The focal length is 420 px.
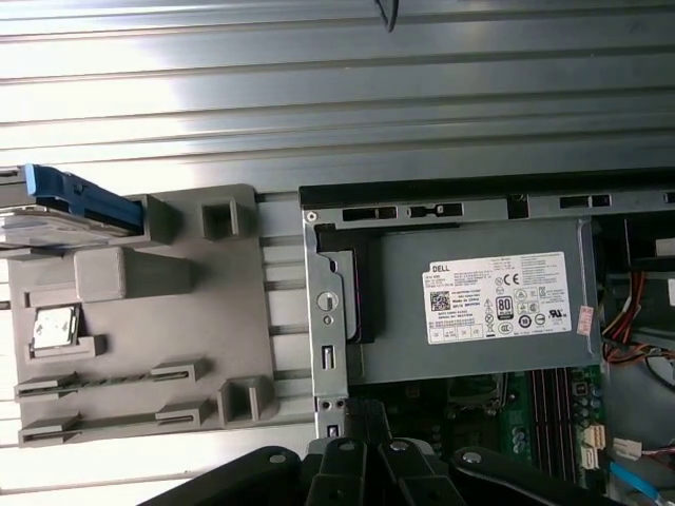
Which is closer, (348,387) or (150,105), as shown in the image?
(348,387)

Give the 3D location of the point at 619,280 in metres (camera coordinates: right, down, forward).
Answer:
(0.243, 0.019, 0.356)

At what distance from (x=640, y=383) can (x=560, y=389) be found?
9.0cm

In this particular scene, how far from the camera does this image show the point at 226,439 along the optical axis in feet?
1.202

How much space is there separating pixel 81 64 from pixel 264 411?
0.352m

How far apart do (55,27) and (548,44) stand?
457mm

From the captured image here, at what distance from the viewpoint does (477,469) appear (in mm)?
102

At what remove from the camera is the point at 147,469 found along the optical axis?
0.362m

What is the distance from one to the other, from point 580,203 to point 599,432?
0.243m

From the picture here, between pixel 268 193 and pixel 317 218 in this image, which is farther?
pixel 268 193

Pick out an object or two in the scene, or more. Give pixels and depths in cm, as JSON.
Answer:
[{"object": "disk", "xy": [63, 206], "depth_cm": 23.2}]

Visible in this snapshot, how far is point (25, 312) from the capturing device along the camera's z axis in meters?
0.356

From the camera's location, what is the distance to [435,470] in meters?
0.101

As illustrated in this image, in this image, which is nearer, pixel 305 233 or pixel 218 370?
pixel 305 233

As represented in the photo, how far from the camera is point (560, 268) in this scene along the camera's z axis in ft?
0.725

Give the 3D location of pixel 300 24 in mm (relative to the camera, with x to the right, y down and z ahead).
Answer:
(-35, -217, 383)

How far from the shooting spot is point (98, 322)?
359 millimetres

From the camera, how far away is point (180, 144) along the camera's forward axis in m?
0.374
